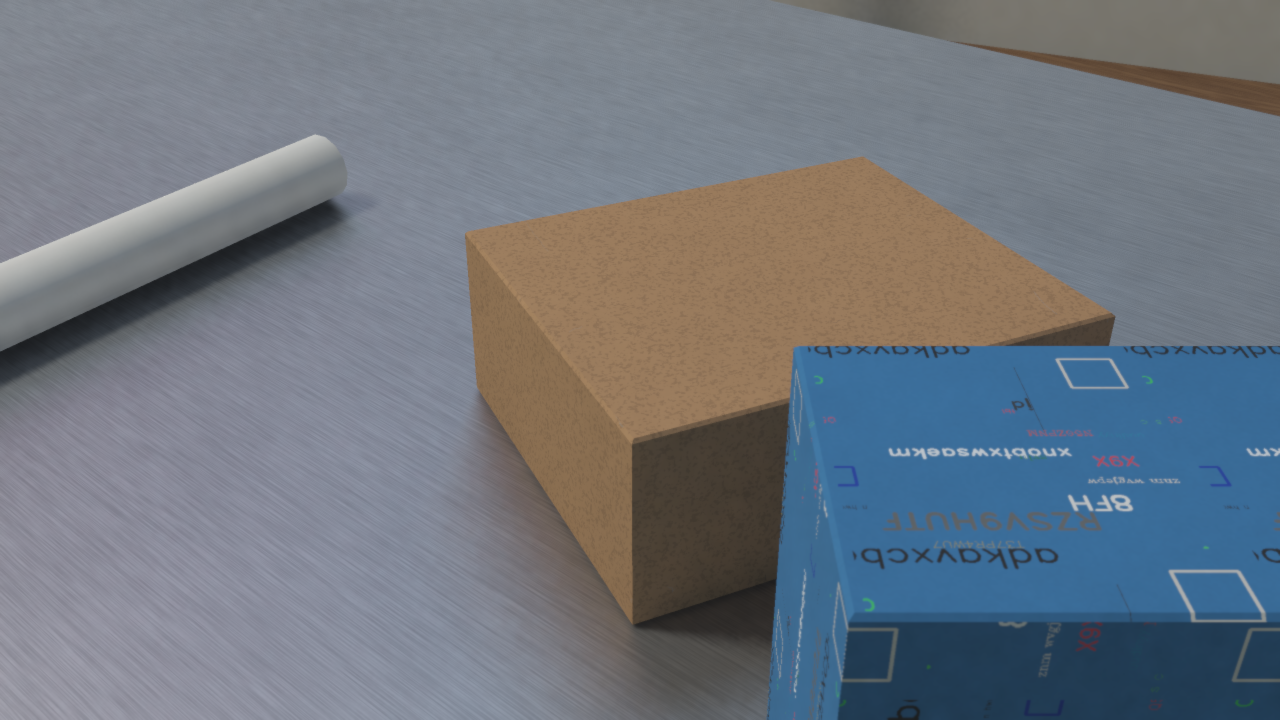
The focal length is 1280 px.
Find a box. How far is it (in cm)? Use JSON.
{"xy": [701, 342], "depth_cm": 30.4}
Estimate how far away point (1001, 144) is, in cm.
55.1
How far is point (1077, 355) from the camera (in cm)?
21.4
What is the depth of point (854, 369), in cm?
21.0
